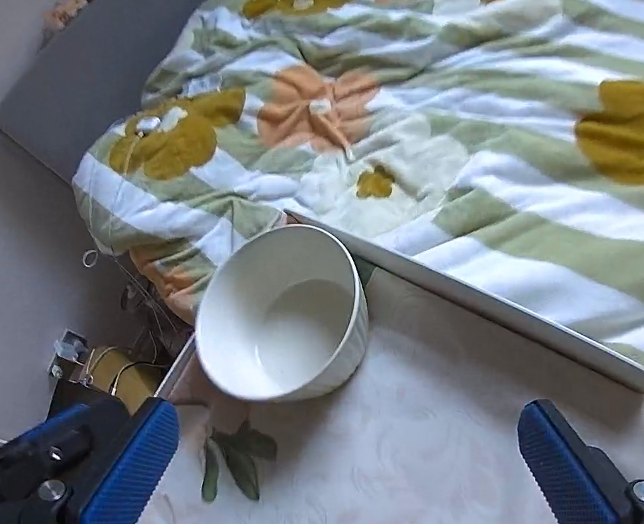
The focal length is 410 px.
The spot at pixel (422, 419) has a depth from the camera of 214 mm.
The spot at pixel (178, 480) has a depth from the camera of 265 mm.
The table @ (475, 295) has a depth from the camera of 209 mm.
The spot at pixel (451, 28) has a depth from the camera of 630 mm.
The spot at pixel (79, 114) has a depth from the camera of 828 mm.
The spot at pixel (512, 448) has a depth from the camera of 182 mm.
